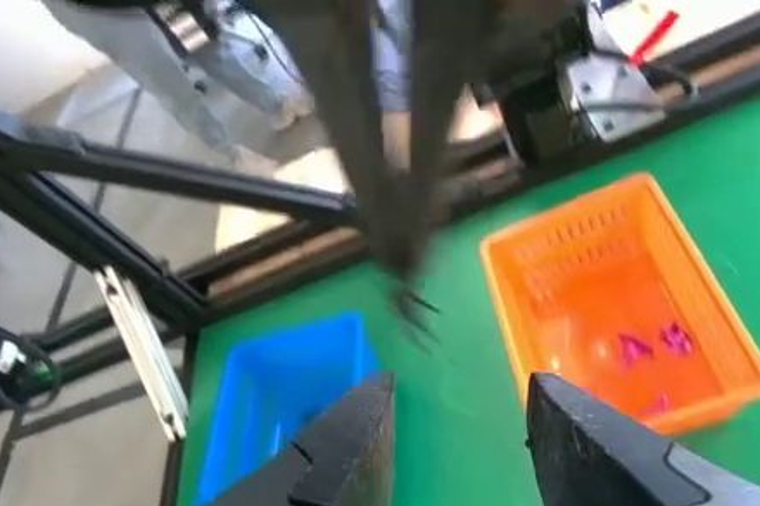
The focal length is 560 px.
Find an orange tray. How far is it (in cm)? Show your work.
Location: (698, 309)
Edges: (511, 367), (715, 282)
Span in the image = √((715 - 511)² + (367 - 282)²) = 221 px
Physical span ≈ 11.3 cm
Distance = focal length · physical span / span in the image = 560 · 11.3 / 221 = 28.6 cm
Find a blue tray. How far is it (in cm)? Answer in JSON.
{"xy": [296, 366], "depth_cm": 41.7}
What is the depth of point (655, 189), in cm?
32.5
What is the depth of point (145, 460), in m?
1.63
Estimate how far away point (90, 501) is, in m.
1.63
